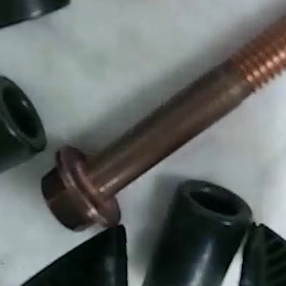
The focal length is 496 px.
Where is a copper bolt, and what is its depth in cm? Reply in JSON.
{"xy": [208, 103], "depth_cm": 9.9}
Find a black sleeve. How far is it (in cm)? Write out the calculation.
Location: (192, 241)
Edges: (155, 248), (225, 274)
Size in pixels = √((225 - 155)² + (274 - 248)²) = 75 px
True size ≈ 1.7 cm
Depth = focal length · true size / size in pixels = 496 · 1.7 / 75 = 11.2 cm
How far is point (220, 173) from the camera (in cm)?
11.5
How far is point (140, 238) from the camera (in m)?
0.123
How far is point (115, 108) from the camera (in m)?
0.110
